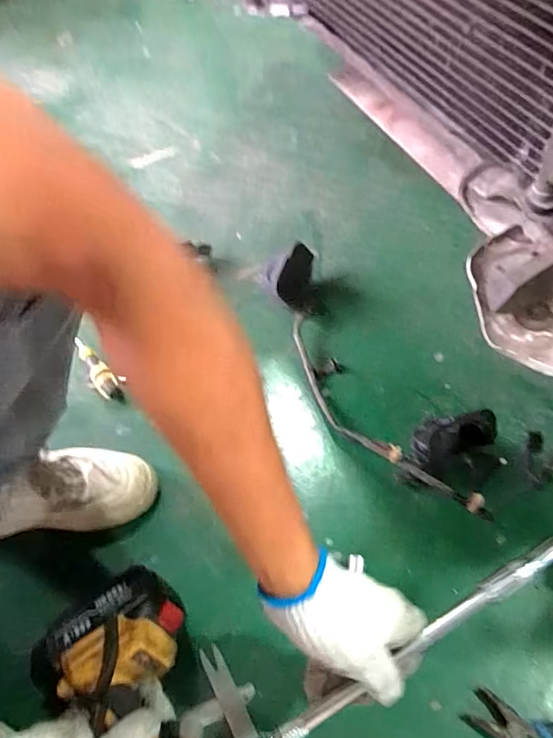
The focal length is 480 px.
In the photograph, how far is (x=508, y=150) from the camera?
502 millimetres

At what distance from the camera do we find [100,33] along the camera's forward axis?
151.6cm

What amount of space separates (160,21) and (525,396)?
141.9 centimetres

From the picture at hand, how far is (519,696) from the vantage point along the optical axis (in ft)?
1.342

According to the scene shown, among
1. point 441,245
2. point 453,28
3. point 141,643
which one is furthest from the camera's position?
point 441,245

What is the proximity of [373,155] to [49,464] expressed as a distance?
2.969 ft

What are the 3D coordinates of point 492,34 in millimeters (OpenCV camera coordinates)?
(198, -283, 491)

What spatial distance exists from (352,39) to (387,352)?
1.329 ft

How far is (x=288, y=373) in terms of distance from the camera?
76.1cm

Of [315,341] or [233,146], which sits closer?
[315,341]

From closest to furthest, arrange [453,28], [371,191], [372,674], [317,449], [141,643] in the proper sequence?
[372,674], [141,643], [453,28], [317,449], [371,191]

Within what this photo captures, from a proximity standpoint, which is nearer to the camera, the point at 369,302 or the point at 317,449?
the point at 317,449

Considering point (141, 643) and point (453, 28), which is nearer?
point (141, 643)

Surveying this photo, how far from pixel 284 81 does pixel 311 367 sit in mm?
881

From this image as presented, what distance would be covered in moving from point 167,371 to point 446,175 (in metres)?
0.619

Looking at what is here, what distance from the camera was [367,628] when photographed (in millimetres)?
295

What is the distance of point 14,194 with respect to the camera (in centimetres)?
24.5

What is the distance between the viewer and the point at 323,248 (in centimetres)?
93.6

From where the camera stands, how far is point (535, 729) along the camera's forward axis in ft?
1.245

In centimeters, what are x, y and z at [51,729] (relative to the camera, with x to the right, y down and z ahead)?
(-18.2, 29.3, 35.6)

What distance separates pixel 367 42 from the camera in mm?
718

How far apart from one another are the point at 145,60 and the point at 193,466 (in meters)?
1.413

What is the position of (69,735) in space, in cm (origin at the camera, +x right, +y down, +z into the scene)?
(-16.4, 29.2, 34.5)
